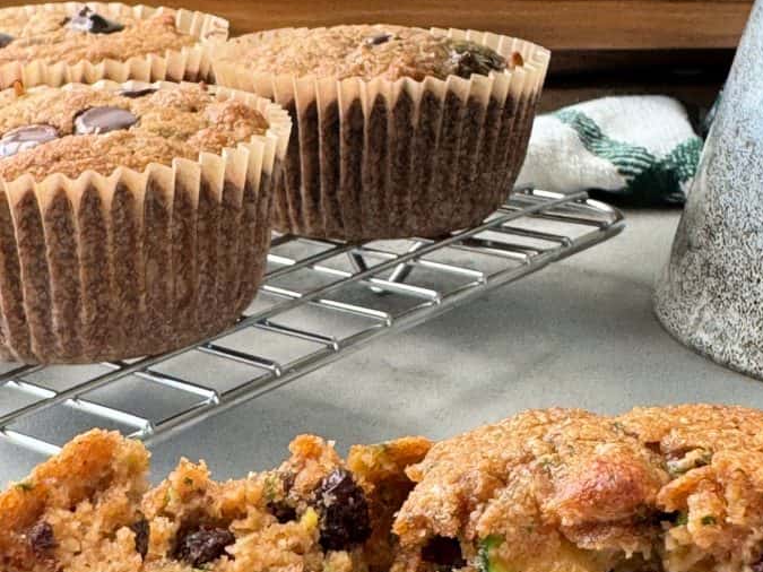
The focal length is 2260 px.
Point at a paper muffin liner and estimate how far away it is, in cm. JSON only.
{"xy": [400, 145], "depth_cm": 50.6}
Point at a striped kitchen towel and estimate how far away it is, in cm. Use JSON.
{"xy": [616, 148], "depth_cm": 57.6}
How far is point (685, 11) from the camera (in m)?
0.623
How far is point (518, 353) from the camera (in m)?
0.505
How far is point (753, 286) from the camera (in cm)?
48.6
